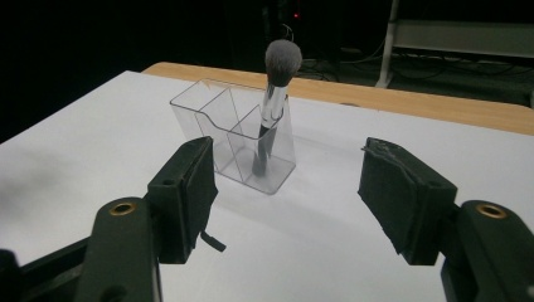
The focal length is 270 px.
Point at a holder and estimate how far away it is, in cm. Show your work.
Location: (217, 107)
Opposite edges: (177, 120), (294, 149)
Apparent span = √((294 − 177)² + (149 − 120)²) = 121 px
True span ≈ 14.0 cm
Depth = focal length × true span ÷ apparent span = 270 × 14.0 ÷ 121 = 31.2 cm
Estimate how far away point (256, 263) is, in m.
0.26
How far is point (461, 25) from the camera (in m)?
1.28
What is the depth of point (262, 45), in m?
1.59
